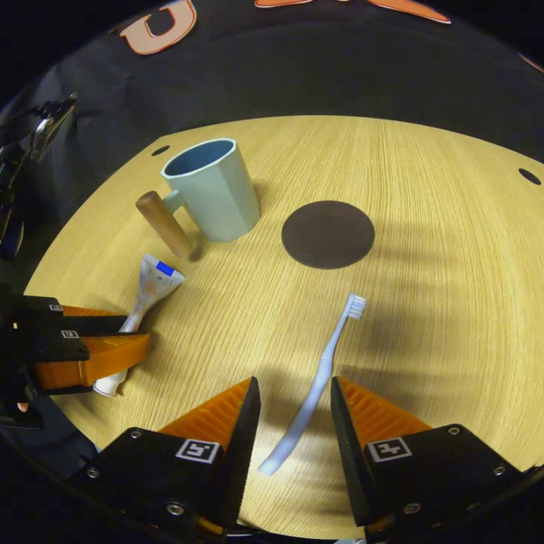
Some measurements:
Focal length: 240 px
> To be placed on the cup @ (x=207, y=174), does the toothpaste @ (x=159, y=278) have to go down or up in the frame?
up
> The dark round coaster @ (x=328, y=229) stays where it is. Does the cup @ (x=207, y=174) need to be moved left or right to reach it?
right
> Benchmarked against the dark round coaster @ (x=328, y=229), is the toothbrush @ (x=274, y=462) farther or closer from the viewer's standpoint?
closer
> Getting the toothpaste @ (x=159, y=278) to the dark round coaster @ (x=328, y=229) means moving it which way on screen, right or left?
right
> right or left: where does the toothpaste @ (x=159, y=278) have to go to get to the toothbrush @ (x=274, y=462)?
right
